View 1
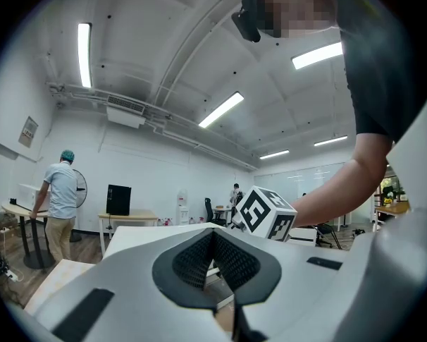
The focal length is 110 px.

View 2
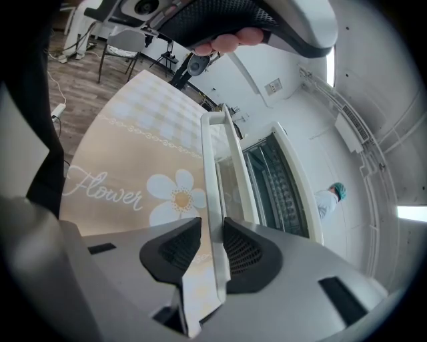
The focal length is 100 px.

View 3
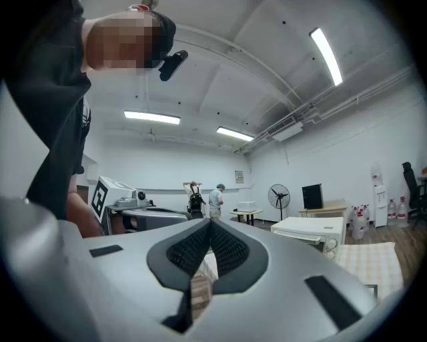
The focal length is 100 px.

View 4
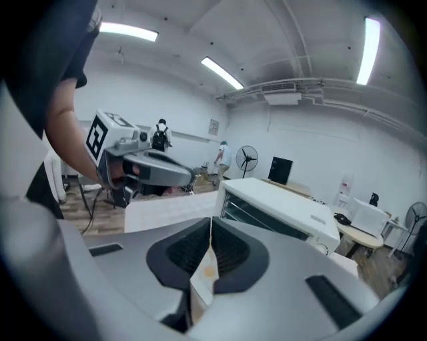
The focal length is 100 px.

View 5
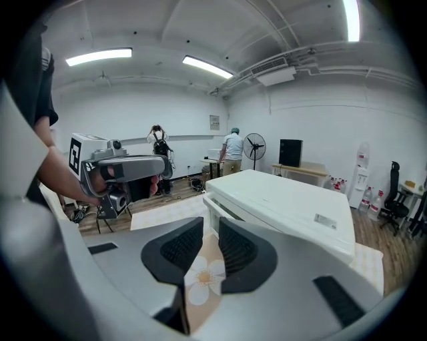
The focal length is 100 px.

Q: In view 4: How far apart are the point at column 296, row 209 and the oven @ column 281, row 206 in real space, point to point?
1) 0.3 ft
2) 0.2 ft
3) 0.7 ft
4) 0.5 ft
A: 2)
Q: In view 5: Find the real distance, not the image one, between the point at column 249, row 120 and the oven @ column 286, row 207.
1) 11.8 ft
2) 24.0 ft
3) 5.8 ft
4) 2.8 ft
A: 1)
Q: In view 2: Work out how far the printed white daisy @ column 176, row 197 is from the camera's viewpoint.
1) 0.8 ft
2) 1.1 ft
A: 1)
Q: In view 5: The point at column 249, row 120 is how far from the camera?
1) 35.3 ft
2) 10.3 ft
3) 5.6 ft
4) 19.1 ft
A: 2)
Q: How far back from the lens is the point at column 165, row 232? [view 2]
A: 0.2 ft
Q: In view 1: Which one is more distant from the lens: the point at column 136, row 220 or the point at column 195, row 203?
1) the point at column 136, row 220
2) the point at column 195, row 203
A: 2)
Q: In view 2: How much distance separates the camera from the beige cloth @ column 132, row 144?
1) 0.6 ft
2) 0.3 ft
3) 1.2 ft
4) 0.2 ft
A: 1)
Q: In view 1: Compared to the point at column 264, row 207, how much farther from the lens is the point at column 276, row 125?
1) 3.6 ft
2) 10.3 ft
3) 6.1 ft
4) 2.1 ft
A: 2)
